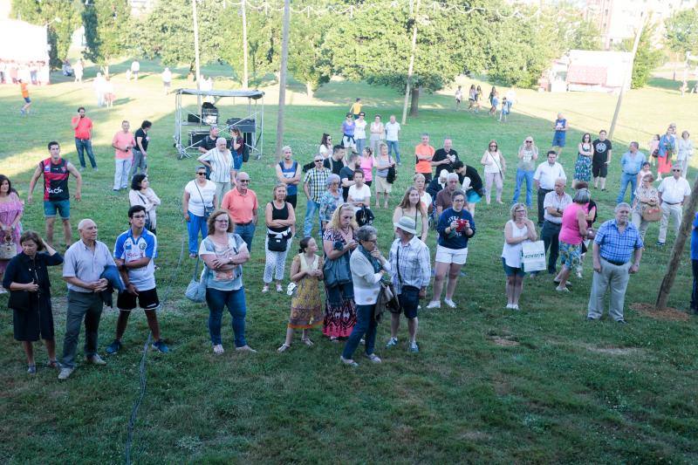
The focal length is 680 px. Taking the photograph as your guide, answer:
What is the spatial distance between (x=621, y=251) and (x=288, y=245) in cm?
479

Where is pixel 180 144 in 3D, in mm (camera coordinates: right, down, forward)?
(-5624, -2936, 22594)

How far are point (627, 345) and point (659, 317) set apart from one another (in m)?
1.47

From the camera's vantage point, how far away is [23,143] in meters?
23.6

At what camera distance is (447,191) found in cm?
1079

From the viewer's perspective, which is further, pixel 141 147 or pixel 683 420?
pixel 141 147

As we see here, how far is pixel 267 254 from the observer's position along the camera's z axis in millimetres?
10344

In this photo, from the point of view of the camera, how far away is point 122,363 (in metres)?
7.69

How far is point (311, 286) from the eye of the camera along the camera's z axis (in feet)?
27.0

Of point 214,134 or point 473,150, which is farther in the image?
point 473,150

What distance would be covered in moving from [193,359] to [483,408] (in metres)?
3.33

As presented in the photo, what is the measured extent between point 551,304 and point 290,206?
14.0 feet

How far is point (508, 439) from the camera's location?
20.8ft

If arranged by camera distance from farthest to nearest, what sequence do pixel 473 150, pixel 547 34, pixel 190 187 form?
1. pixel 547 34
2. pixel 473 150
3. pixel 190 187

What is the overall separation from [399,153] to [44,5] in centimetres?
4372

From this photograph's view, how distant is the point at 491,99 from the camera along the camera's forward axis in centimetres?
4378

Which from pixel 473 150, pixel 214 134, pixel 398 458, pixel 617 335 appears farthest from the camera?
pixel 473 150

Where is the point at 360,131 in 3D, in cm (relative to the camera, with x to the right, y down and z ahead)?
(41, -352, 2359)

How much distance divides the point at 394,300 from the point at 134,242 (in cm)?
303

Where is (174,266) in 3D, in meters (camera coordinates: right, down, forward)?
(-2.95, 0.58, 11.49)

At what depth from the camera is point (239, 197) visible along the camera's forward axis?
33.6ft

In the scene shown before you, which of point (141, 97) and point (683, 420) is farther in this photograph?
point (141, 97)

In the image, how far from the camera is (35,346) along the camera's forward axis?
809cm
